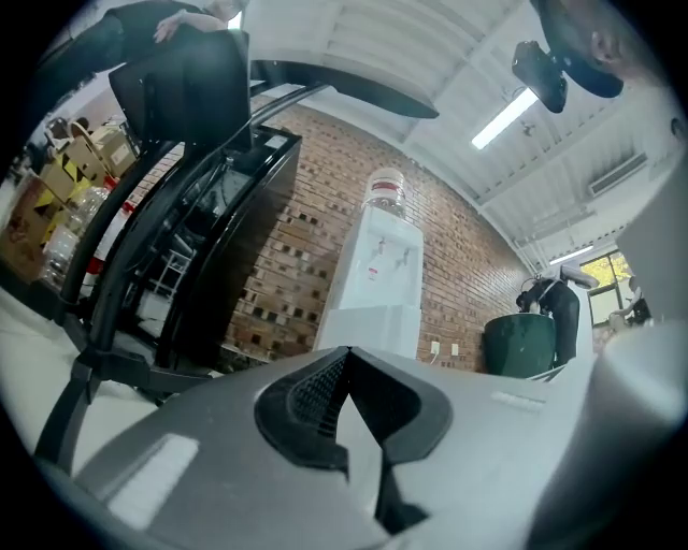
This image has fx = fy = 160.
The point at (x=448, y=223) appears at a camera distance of 153 centimeters.
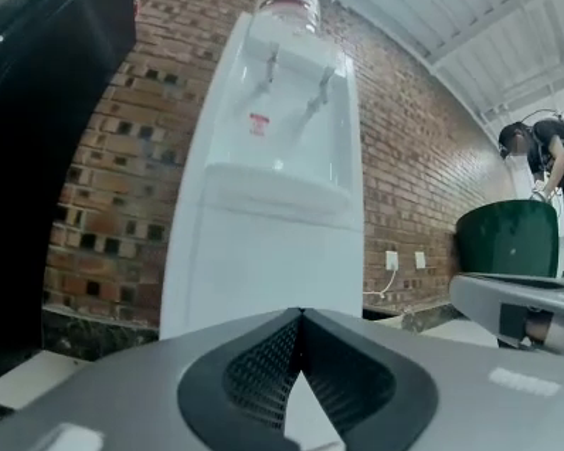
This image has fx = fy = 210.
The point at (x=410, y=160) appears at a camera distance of 115 centimeters.
